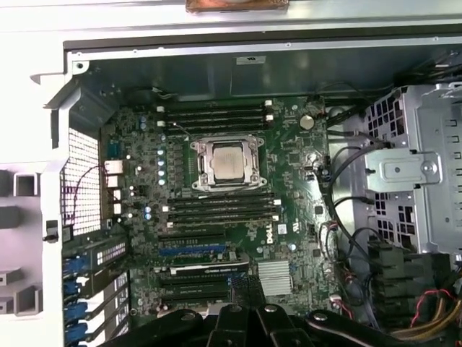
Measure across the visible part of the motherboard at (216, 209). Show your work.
Actual span ≈ 28.5 cm
Endpoints: (114, 216), (323, 202)
Apparent span = √((323 - 114)² + (216 - 202)²) = 209 px
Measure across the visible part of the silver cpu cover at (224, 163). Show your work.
Actual span ≈ 8.4 cm
Endpoints: (197, 165), (259, 162)
Apparent span = √((259 - 197)² + (165 - 162)²) = 62 px
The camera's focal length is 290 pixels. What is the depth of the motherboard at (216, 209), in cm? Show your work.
Distance from the camera = focal length × actual span / apparent span = 290 × 28.5 / 209 = 39.5 cm
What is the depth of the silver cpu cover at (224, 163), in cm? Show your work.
Distance from the camera = focal length × actual span / apparent span = 290 × 8.4 / 62 = 39.3 cm
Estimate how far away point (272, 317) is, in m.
0.107
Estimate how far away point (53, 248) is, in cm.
24.0
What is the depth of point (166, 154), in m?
0.396
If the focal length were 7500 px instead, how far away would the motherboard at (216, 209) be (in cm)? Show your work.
Distance from the camera = focal length × actual span / apparent span = 7500 × 28.5 / 209 = 1022.7 cm
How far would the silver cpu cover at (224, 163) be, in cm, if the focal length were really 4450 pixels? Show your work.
Distance from the camera = focal length × actual span / apparent span = 4450 × 8.4 / 62 = 602.9 cm
